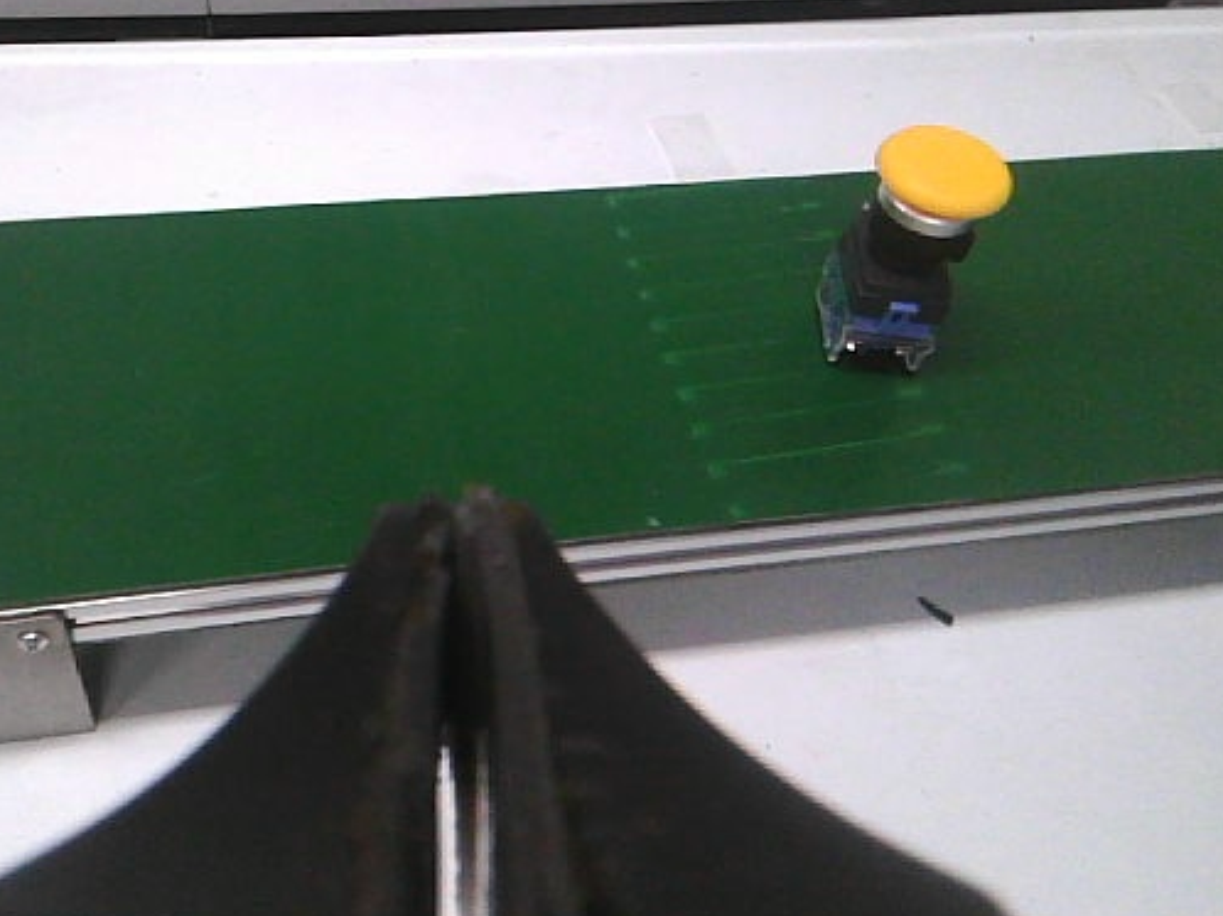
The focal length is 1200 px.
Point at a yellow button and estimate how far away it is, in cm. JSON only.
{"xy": [949, 175], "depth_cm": 34.6}
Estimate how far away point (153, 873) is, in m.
0.062
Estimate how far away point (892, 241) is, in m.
0.357
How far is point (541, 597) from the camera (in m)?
0.096
